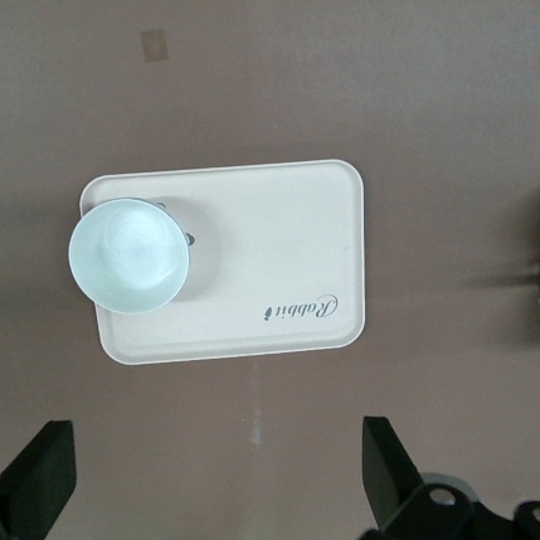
Question: How much is the width of the light blue cup @ (129, 247)?
Answer: around 11.8cm

